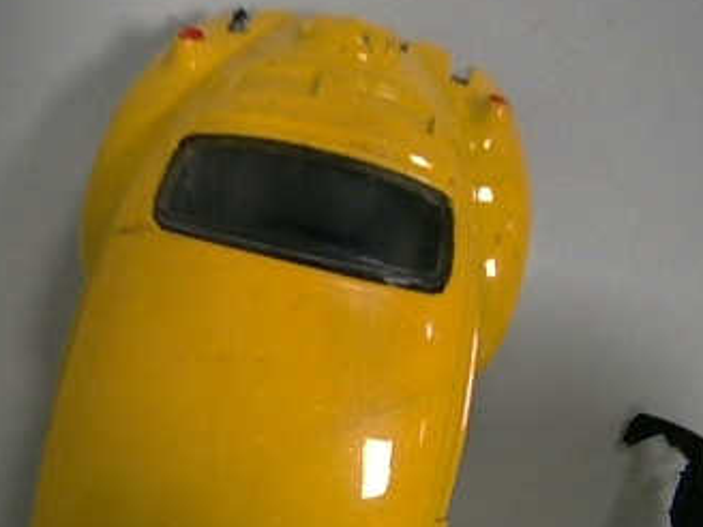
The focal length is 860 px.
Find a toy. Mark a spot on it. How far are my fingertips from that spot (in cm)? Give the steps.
Where the fingertips would meet: at (303, 469), depth: about 10.2 cm
Toy: at (283, 427), depth: about 7.2 cm
Forward = object depth - fingertip depth = 7.2 - 10.2 = -3.0 cm
Right of the fingertips: about -0.4 cm
Down from the fingertips: about -1.0 cm
Distance = sqrt(forward^2 + right^2 + down^2) = sqrt((-3.0)^2 + (-0.4)^2 + (-1.0)^2) = 3.2 cm
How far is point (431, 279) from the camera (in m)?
0.07
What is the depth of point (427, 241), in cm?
7.5
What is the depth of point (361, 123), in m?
0.08
